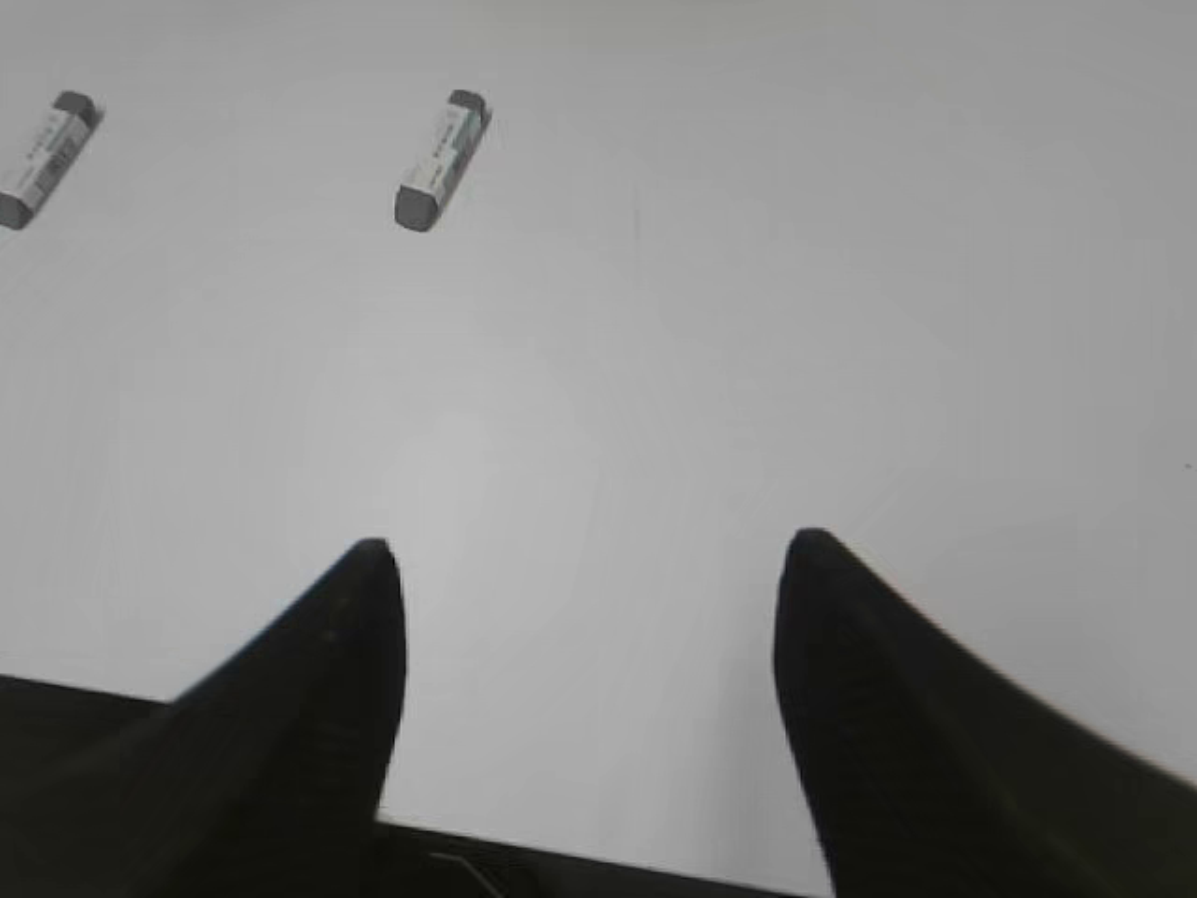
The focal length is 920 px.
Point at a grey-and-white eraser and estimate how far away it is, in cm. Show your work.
Location: (431, 182)
Edge pixels: (405, 224), (479, 96)
Size in the image = √((479 - 405)² + (224 - 96)²) = 148 px
Actual size ≈ 6.4 cm
Distance = focal length · actual size / size in the image = 920 · 6.4 / 148 = 39.8 cm
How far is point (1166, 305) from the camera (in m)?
0.347
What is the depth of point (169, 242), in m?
0.379
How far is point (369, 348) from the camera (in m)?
0.357
